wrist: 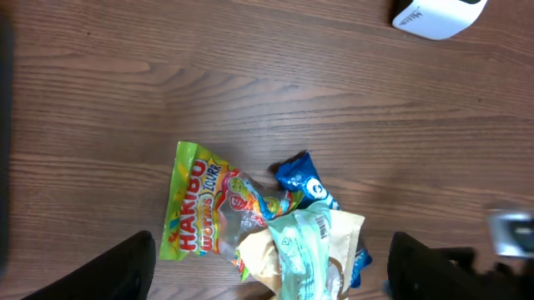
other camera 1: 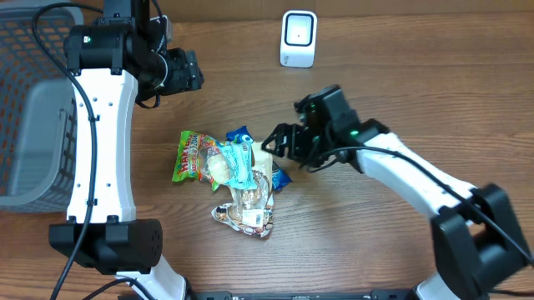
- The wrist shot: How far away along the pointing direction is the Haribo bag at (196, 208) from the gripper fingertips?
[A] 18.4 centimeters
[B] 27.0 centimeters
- [A]
